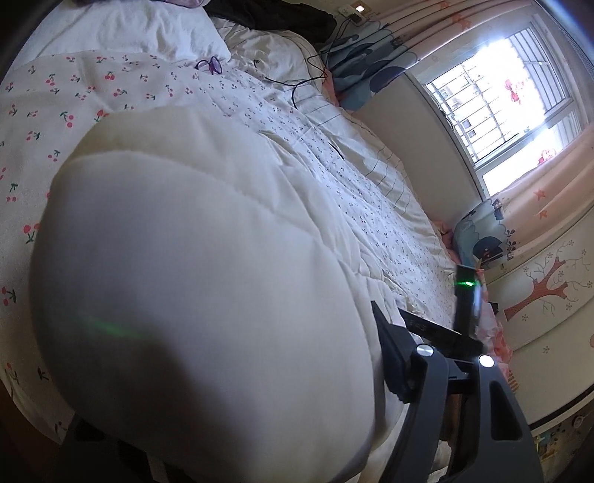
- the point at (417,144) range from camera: 100.0 cm
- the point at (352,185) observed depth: 57.9 cm
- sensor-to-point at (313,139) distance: 54.7 cm
